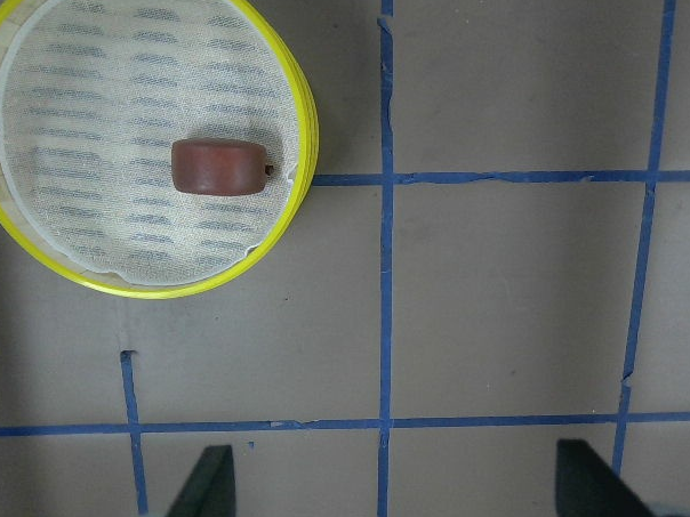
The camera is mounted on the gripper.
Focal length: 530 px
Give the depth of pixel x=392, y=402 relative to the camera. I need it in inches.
Approximately 20.4 inches.
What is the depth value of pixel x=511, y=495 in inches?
Approximately 21.3 inches.
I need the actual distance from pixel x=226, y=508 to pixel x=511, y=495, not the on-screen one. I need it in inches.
Approximately 19.1 inches.
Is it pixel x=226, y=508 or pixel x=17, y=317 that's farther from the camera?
Pixel x=17, y=317.
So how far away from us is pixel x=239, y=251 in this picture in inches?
Approximately 15.2 inches.
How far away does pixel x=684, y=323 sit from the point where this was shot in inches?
Approximately 19.7 inches.
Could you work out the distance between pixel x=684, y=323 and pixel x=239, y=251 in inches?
Approximately 16.6 inches.
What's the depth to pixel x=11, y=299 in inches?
Approximately 19.4 inches.
